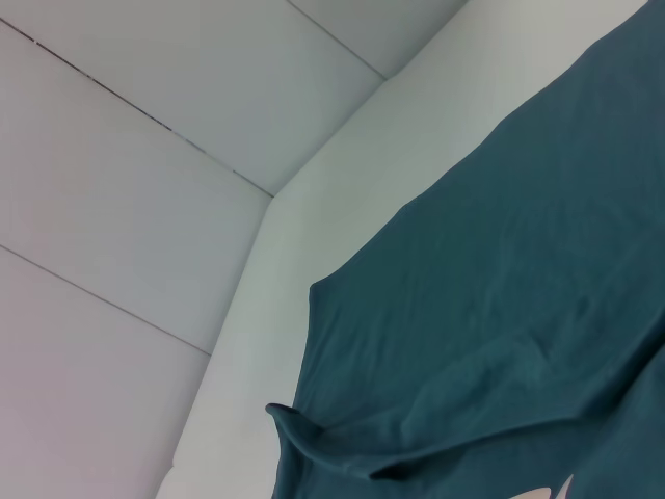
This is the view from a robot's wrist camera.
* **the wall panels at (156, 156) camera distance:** 1.20 m
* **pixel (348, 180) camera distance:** 0.96 m
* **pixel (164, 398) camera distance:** 1.02 m
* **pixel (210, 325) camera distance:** 1.13 m
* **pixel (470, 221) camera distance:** 0.57 m
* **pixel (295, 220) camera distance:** 1.09 m
